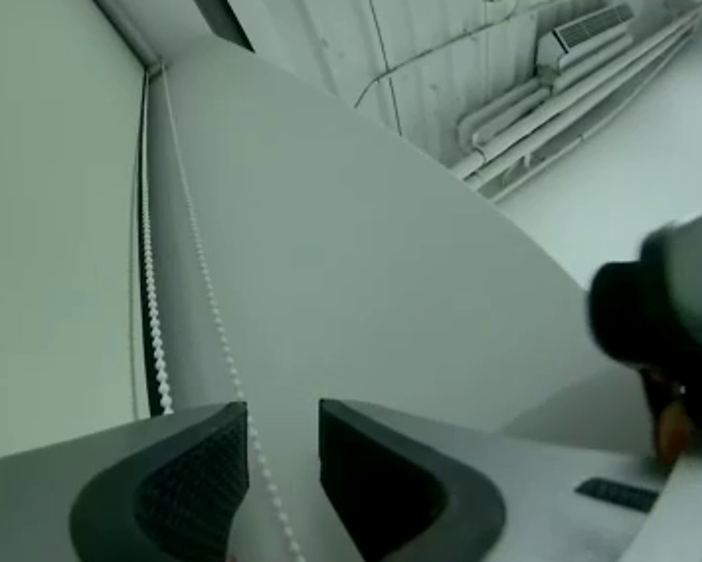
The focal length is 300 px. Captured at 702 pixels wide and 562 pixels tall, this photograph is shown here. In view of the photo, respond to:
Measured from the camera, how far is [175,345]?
0.648 ft

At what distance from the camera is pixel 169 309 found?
21.4cm

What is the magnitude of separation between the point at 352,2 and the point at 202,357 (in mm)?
1479

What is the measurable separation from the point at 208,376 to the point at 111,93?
43.1 centimetres

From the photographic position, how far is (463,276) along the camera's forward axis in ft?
0.573

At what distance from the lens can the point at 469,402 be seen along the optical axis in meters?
0.151

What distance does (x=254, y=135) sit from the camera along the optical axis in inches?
11.41

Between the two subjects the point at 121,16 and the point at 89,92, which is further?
the point at 121,16

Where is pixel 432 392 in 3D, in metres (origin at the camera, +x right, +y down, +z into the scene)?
(0.044, 0.059, 0.155)

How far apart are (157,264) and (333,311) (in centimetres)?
17.8

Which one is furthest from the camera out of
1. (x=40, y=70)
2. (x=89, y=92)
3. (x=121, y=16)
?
(x=121, y=16)

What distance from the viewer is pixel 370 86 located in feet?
4.414

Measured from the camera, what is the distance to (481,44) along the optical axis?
1449 mm

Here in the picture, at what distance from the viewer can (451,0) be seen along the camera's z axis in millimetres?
1163

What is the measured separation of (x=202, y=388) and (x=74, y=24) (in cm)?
55.3

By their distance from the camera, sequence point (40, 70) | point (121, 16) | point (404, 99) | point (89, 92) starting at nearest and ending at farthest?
point (40, 70) → point (89, 92) → point (121, 16) → point (404, 99)

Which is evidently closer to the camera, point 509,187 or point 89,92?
point 89,92

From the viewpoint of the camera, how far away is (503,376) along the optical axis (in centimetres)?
14.7

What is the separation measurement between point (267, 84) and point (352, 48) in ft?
3.741

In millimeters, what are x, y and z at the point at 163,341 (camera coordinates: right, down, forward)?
(-143, 49, 200)

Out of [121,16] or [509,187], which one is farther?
[509,187]

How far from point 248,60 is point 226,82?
0.211ft

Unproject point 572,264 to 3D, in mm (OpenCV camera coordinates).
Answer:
(1377, -84, 1698)
